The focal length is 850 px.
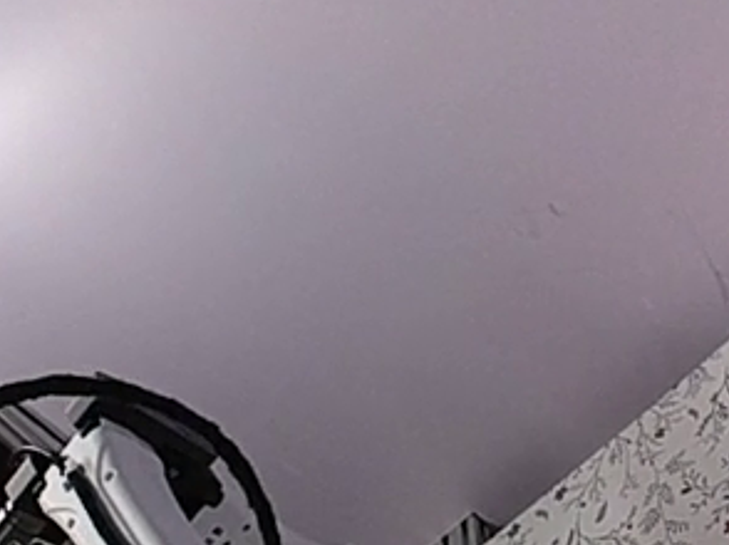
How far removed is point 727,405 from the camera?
2.281 ft

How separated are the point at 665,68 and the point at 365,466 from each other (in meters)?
0.523

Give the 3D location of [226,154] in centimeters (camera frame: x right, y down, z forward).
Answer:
(-13.5, -11.6, 82.2)

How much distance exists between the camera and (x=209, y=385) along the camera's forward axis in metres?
0.894

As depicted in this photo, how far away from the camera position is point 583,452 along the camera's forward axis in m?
0.888

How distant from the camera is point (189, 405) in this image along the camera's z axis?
90.1 centimetres

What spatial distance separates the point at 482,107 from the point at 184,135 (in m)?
0.290

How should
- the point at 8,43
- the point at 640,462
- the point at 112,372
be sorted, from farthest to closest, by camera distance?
1. the point at 112,372
2. the point at 8,43
3. the point at 640,462

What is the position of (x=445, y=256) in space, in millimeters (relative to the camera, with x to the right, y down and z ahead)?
(80, -16, 838)

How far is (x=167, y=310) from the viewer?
87.2cm

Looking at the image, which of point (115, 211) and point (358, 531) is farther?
point (358, 531)

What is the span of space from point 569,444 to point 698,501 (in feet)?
0.855

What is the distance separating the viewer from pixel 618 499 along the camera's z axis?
72.0cm

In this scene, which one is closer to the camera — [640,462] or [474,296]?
[640,462]

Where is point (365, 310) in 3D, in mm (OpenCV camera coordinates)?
(1, 39, 859)

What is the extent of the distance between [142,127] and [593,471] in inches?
22.06

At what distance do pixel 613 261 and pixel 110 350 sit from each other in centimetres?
53.7

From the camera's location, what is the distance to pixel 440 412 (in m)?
0.885

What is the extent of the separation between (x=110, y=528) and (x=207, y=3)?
0.515 metres

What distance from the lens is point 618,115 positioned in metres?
0.787

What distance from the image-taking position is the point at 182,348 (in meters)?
0.883

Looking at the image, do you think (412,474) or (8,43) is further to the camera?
(412,474)

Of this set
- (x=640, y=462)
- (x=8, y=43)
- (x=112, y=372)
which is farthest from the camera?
(x=112, y=372)
